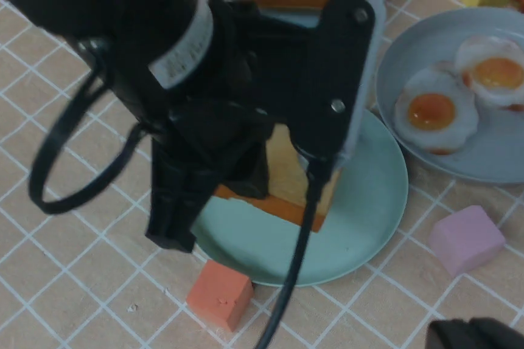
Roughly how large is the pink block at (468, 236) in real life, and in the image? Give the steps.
Physical span ≈ 4.6 cm
Endpoints: (439, 259), (491, 220)
Span in the image = sqrt((491 - 439)^2 + (259 - 220)^2) = 65 px
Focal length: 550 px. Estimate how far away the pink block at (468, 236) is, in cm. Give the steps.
Depth = focal length * physical span / span in the image = 550 * 4.6 / 65 = 38.9 cm
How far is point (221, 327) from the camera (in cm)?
41.8
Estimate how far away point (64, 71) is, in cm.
55.1
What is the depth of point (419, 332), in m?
0.402
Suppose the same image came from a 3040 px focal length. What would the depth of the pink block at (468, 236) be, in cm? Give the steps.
Depth = focal length * physical span / span in the image = 3040 * 4.6 / 65 = 215.1 cm
